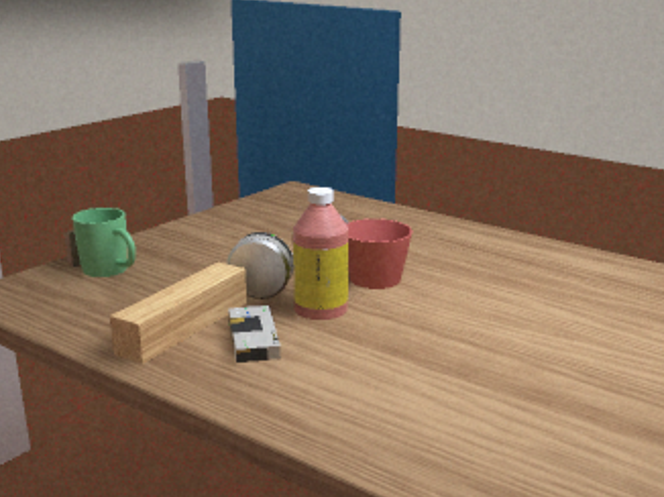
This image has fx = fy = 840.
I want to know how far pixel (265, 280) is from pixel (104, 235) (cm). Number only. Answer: 24.1
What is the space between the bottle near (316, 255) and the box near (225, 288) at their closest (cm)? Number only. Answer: 6.5
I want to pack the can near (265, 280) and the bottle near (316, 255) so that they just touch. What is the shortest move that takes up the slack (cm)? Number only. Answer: 1.3
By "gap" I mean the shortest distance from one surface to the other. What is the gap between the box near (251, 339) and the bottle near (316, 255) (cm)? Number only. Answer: 3.7
